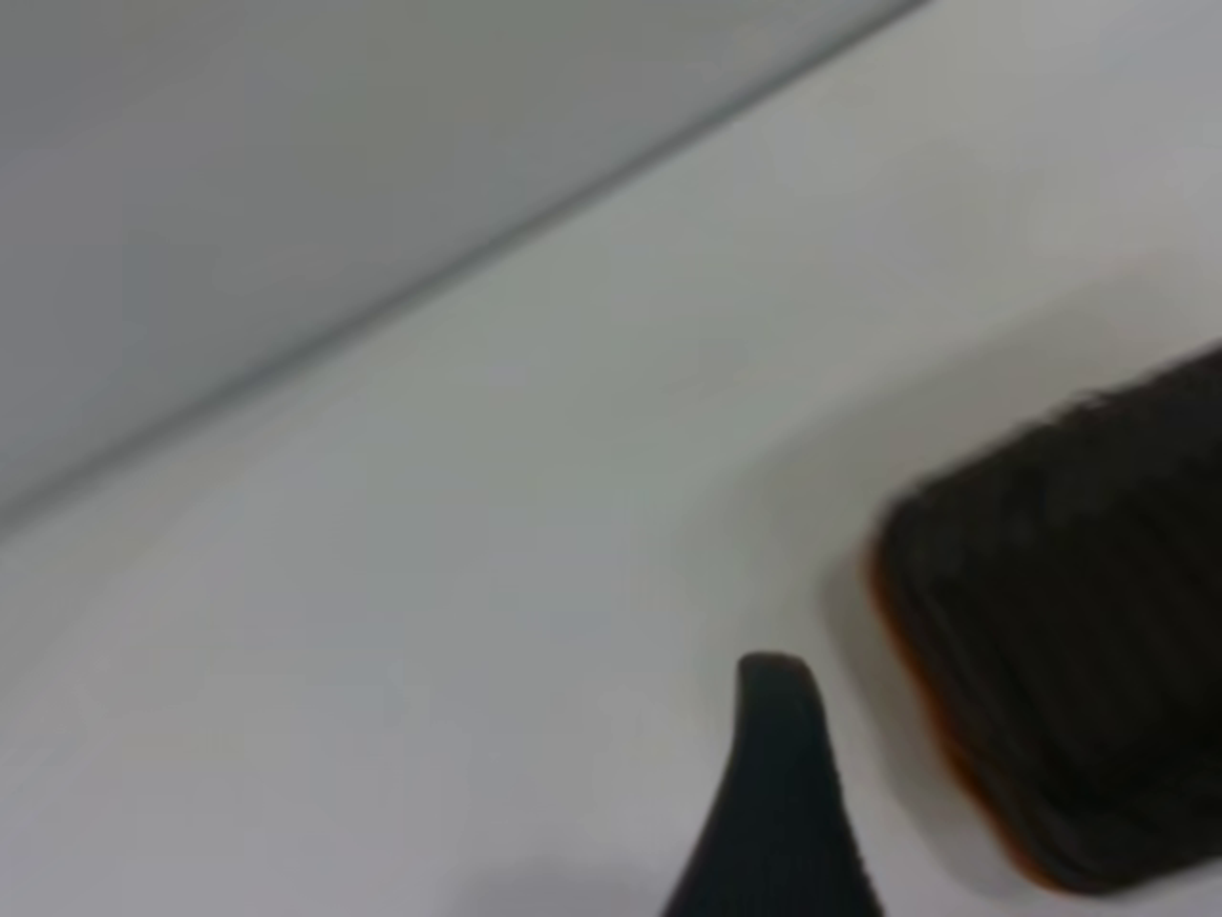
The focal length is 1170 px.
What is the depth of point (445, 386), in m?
0.709
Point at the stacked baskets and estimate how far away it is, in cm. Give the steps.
Location: (1070, 648)
Opposite edges: (1047, 419), (1047, 875)
Span in pixels = 875 - 419 = 456 px
Physical span ≈ 21.3 cm
Distance = focal length · physical span / span in pixels = 1170 · 21.3 / 456 = 54.7 cm
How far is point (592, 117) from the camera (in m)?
0.694
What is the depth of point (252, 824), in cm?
62.6
